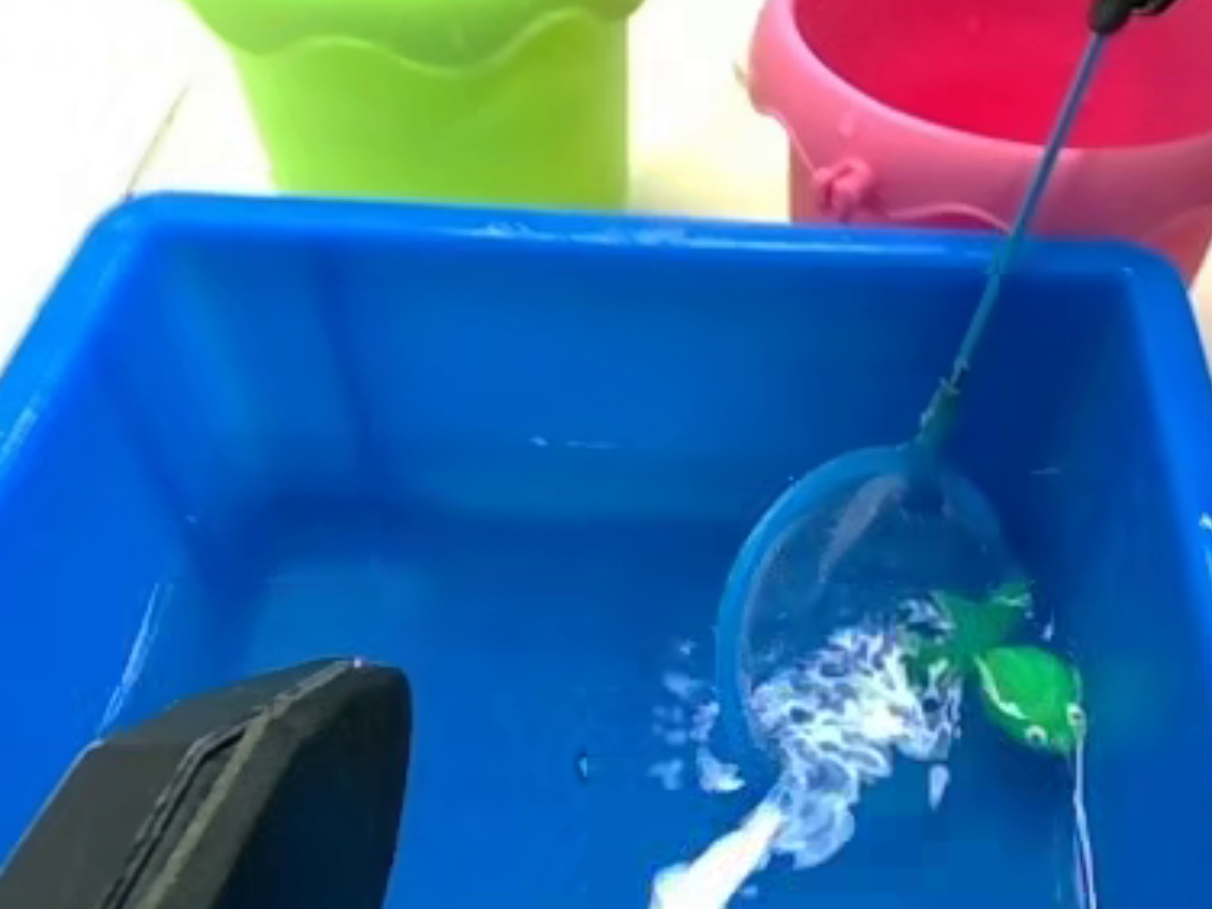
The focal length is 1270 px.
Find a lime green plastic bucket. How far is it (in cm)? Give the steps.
Pixel: (417, 14)
Edge pixels: (217, 33), (623, 33)
Size in the image = 623 - 217 = 406 px
Physical size ≈ 7.9 cm
Depth = focal length × physical size / size in the image = 1270 × 7.9 / 406 = 24.7 cm
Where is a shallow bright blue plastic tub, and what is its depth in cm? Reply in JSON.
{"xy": [465, 449], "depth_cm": 23.7}
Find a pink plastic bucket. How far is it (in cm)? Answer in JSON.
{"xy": [917, 40], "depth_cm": 27.3}
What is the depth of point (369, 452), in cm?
24.0
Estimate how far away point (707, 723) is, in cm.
21.7
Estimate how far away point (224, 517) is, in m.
0.24
